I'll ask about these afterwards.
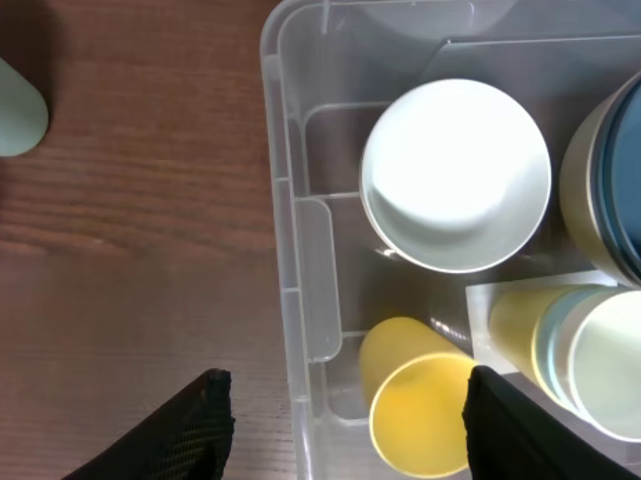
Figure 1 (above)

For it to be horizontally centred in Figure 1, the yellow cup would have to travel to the left.
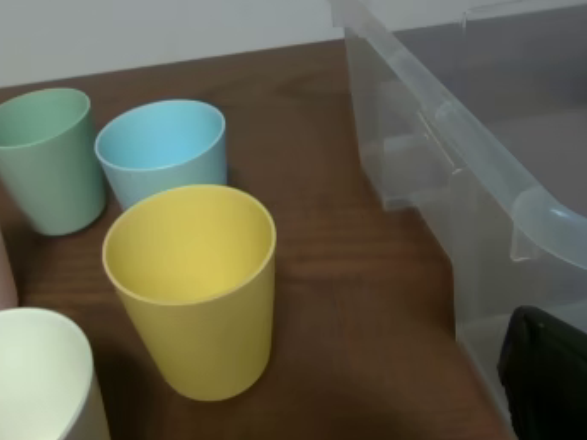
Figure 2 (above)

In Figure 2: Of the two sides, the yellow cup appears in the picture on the left.
